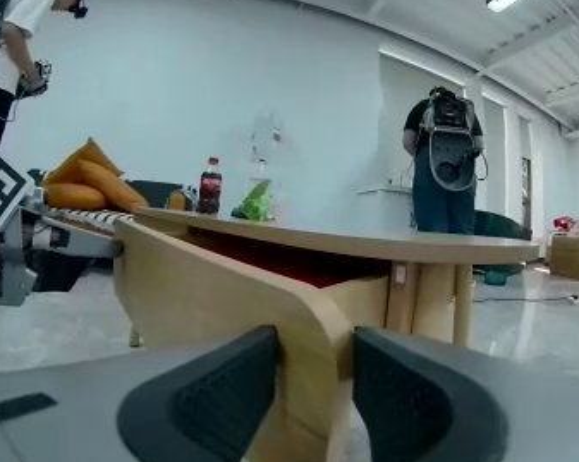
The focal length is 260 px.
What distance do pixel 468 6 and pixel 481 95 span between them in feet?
4.73

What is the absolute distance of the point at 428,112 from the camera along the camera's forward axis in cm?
155.8

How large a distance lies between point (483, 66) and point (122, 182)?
14.276 feet

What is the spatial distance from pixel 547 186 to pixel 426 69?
305.4cm

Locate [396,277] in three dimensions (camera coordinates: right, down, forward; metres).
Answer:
(0.096, 0.044, 0.223)

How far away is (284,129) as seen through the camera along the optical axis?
82.37 inches

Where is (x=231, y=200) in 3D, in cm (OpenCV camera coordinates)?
(-51.1, -26.5, 224.1)

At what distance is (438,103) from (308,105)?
123.2 cm

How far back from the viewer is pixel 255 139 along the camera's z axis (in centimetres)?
200.4

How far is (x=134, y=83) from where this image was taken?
6.534 feet

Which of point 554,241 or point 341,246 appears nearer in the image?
point 341,246

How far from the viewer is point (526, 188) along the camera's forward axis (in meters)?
3.42

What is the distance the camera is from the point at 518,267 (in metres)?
2.44

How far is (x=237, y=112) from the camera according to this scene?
2192mm

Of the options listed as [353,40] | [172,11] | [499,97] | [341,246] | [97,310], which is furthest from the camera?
[499,97]

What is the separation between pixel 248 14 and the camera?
211.9 cm

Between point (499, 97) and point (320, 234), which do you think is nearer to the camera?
point (320, 234)

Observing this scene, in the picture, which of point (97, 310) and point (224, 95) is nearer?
point (97, 310)

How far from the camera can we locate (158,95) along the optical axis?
2.05 m

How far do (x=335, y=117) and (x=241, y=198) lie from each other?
121.5 cm

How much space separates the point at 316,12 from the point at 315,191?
2.00 m

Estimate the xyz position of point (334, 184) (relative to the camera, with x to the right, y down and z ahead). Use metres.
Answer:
(0.424, -0.443, 2.420)

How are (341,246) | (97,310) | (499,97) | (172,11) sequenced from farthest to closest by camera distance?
1. (499,97)
2. (172,11)
3. (97,310)
4. (341,246)
